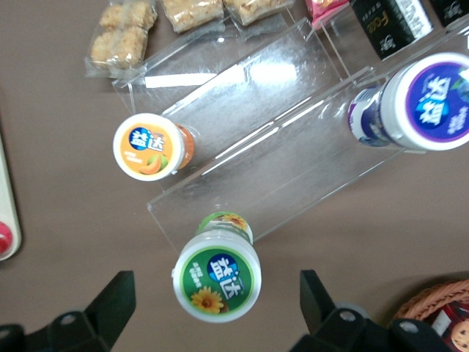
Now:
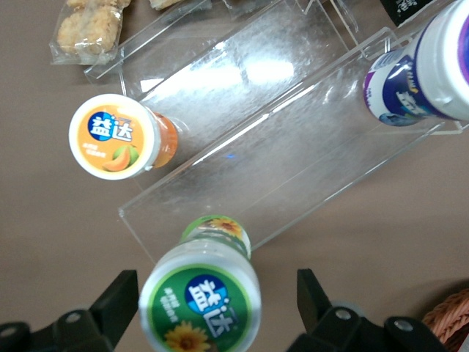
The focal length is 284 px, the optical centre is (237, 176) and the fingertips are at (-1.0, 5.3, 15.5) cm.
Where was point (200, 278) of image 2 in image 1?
[218, 256]
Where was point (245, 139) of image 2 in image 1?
[251, 152]
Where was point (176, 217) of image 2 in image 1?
[193, 212]
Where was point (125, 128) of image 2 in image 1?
[158, 141]
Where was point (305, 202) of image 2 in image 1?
[298, 203]
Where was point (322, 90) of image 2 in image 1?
[315, 115]
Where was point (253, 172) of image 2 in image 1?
[257, 178]
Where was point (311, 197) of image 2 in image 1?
[303, 200]
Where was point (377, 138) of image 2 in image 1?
[357, 154]
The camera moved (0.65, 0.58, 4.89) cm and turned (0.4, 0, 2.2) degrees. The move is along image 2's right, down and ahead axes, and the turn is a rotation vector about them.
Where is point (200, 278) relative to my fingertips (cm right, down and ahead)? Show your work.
In image 1: (218, 256)
Lens distortion: small
Without the rotation = (218, 256) rotated by (-0.4, 0, -2.2) degrees = (221, 259)
Parallax in x = 221 - 200 = 21 px
Pixels from centre = 221 - 237 = -16 px
Depth = (focal length × move right - pixels from centre × move ahead) / parallax = (284 × 0.65 - (-16) × 4.89) / 21 = (184.6 - (-78.24)) / 21 = 262.84 / 21 = 12.5 cm
Right of the camera = (x - centre x) × depth / focal length = (200 - 237) × 12.5 / 284 = -1.6 cm
Down from the camera = (y - centre y) × depth / focal length = (278 - 176) × 12.5 / 284 = 4.5 cm
Offset = (right, down, depth) - fingertips = (-1.6, 4.5, 12.5) - (-1.0, 5.3, 15.5) = (-0.6, -0.8, -3.0) cm
Between the fingers? maybe
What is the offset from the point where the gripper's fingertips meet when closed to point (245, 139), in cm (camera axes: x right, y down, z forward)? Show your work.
In image 1: (251, 152)
Lens distortion: small
Without the rotation = (251, 152) rotated by (-0.4, 0, -2.2) degrees = (250, 153)
Parallax in y = 153 - 139 = 14 px
Pixels from centre = 153 - 176 = -23 px
Depth = (focal length × move down - pixels from centre × move ahead) / parallax = (284 × 0.58 - (-23) × 4.89) / 14 = (164.72 - (-112.47)) / 14 = 277.19 / 14 = 19.8 cm
Right of the camera = (x - centre x) × depth / focal length = (245 - 237) × 19.8 / 284 = 0.6 cm
Down from the camera = (y - centre y) × depth / focal length = (139 - 176) × 19.8 / 284 = -2.6 cm
Offset = (right, down, depth) - fingertips = (0.6, -2.6, 19.8) - (-1.0, 5.3, 15.5) = (1.6, -7.9, 4.3) cm
Between the fingers? no
